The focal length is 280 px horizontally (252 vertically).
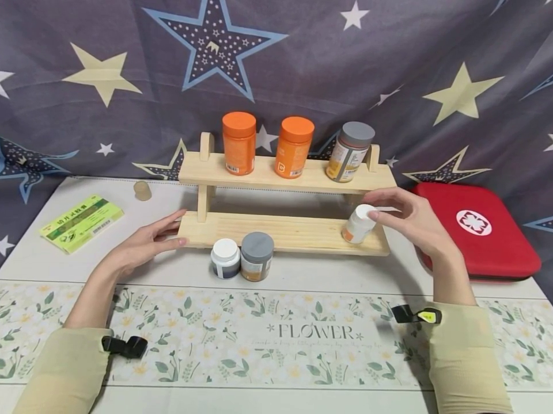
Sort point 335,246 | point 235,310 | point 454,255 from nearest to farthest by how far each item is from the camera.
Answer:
point 454,255 → point 235,310 → point 335,246

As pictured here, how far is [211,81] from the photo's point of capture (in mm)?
458

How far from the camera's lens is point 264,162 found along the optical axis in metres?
0.52

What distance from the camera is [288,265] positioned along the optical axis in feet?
1.76

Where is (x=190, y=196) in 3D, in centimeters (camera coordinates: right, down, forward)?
(-19.3, -2.7, 61.7)

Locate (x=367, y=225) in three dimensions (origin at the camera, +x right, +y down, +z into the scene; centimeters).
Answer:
(15.2, 3.4, 47.2)

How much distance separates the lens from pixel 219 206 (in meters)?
0.63

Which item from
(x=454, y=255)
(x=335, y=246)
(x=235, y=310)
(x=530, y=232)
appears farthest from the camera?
(x=530, y=232)

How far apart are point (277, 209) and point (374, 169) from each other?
0.746 feet

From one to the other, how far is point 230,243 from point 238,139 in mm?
186

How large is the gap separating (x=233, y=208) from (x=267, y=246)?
0.727 ft

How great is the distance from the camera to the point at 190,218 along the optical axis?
20.72 inches

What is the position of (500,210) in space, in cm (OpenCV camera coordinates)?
(46.7, 0.9, 59.4)

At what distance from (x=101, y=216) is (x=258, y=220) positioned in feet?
1.02

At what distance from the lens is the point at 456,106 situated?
492 mm

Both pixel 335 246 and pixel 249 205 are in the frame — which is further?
pixel 249 205

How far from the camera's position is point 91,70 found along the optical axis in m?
0.44

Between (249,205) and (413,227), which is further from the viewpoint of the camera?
(249,205)

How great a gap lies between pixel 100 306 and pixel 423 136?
63.6 cm

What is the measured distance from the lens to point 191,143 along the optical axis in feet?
1.88

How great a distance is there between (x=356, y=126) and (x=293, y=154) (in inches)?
4.24

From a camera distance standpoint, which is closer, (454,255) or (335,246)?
(454,255)

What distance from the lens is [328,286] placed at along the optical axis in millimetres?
511
